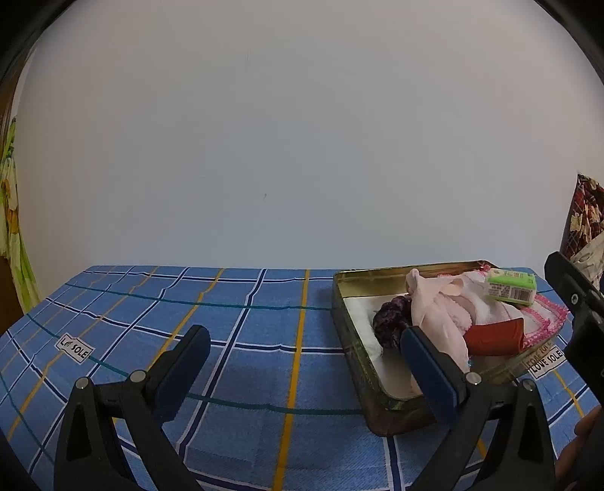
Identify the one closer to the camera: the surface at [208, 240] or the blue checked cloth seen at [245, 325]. the blue checked cloth seen at [245, 325]
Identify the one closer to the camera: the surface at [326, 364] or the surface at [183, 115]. the surface at [326, 364]
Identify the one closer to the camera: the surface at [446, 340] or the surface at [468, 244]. the surface at [446, 340]
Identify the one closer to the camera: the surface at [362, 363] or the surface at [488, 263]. the surface at [362, 363]
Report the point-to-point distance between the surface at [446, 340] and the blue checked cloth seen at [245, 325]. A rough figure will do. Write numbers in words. twenty-two centimetres
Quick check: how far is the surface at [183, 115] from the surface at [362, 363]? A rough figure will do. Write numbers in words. forty-five centimetres
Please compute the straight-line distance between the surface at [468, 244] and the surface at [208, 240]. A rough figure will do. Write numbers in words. forty-nine centimetres
